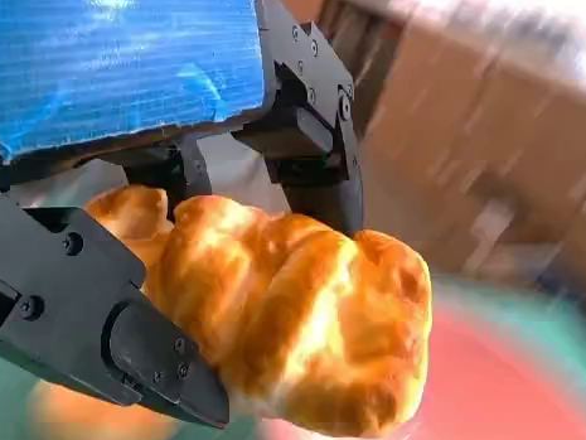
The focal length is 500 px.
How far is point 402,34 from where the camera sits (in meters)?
2.211

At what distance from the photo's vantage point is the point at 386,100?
2.316m

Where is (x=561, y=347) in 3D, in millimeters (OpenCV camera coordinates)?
(275, 130, 521)

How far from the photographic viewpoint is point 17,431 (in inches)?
10.72

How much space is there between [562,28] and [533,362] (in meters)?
2.048

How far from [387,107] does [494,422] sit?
2.122 metres

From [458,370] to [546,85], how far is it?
1694 millimetres

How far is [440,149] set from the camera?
2080 millimetres

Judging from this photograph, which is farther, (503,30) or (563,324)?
(503,30)

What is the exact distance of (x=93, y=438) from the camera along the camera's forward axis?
0.842ft

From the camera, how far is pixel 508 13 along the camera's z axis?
2139 millimetres

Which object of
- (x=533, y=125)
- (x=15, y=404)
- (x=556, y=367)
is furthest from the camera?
(x=533, y=125)

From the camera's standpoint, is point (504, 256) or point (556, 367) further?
point (504, 256)

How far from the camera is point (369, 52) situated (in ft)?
7.763

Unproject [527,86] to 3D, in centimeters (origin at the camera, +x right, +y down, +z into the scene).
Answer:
(83.7, -47.9, 178.2)

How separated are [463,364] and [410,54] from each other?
2.077m

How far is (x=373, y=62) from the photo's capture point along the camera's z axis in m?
2.349

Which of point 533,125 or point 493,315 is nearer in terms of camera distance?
point 493,315

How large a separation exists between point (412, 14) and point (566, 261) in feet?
4.097

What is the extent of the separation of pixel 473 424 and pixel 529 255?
162.2 centimetres

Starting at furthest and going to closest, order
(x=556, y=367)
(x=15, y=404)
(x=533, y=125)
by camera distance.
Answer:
(x=533, y=125) > (x=556, y=367) > (x=15, y=404)

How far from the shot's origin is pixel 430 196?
2120 mm

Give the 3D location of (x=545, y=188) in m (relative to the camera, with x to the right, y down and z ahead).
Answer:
(0.870, -0.110, 1.738)
